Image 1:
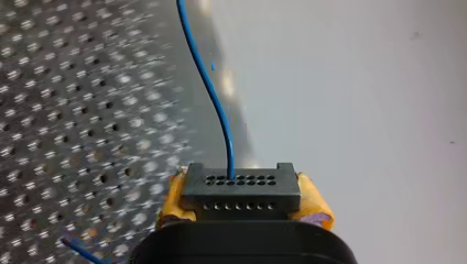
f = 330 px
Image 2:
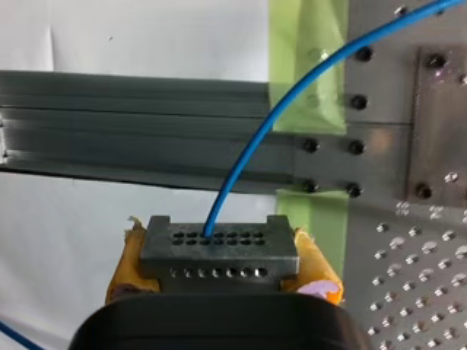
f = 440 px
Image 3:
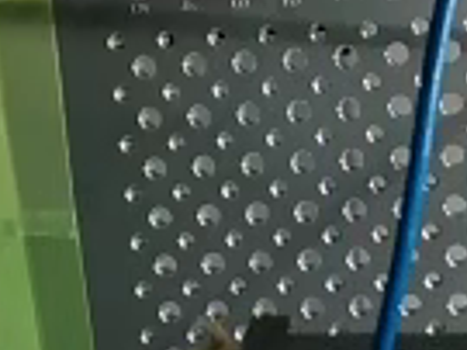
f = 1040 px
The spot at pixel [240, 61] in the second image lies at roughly 31.2cm from the camera.
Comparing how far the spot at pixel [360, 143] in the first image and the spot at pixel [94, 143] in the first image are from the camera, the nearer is the spot at pixel [94, 143] in the first image.
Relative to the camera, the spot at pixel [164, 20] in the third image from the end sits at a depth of 30.1cm.
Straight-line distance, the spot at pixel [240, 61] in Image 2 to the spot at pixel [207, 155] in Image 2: 7.6cm.
